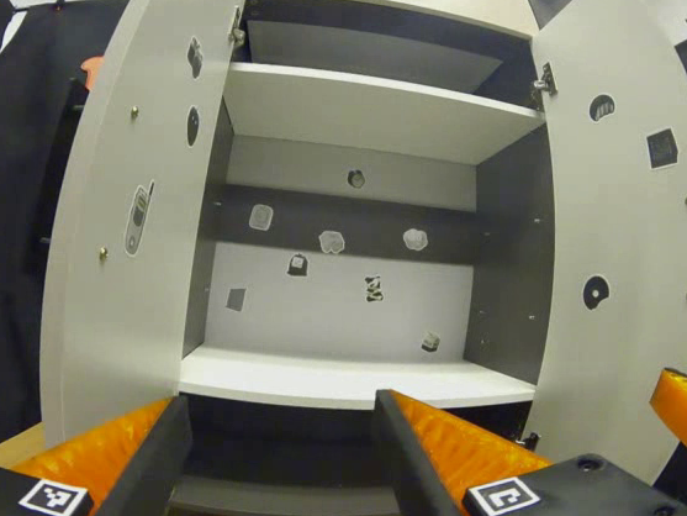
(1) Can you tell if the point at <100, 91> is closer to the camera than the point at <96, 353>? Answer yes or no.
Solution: Yes
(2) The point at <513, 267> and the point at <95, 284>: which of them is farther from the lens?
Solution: The point at <513, 267>
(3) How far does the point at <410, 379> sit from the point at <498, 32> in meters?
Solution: 0.643 m
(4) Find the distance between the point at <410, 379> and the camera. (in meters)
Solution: 0.560 m
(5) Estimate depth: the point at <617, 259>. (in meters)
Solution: 0.361 m
